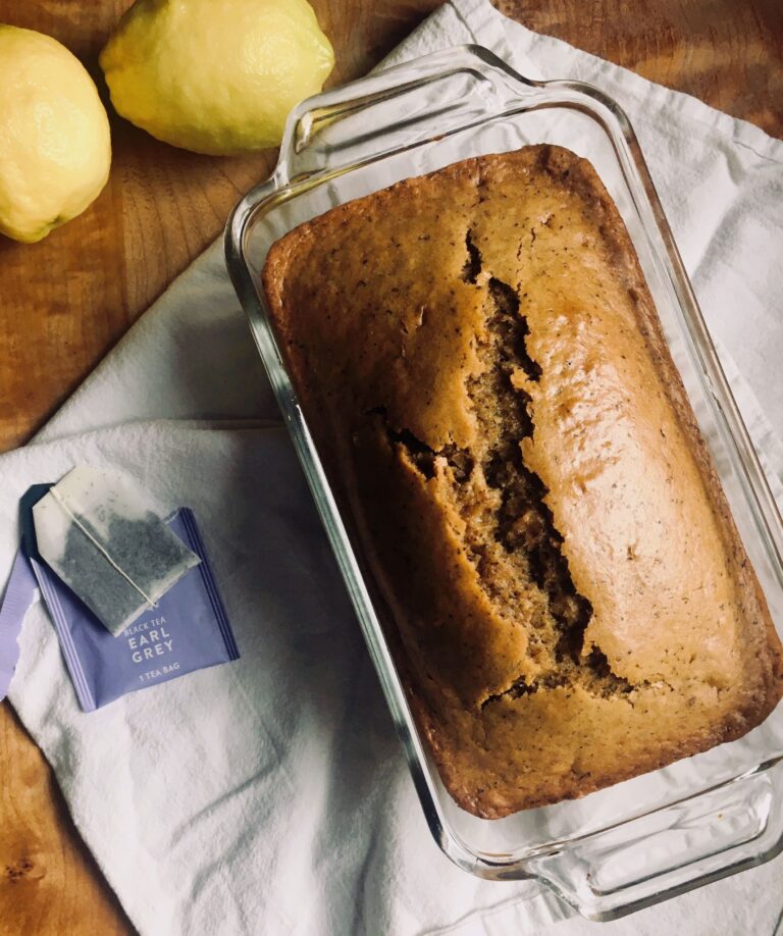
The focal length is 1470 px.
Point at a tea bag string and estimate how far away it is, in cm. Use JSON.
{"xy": [100, 547], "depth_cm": 54.3}
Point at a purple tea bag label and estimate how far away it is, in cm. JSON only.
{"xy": [147, 636], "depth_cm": 54.6}
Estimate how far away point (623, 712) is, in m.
0.481
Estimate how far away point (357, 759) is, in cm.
54.3
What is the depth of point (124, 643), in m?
0.545
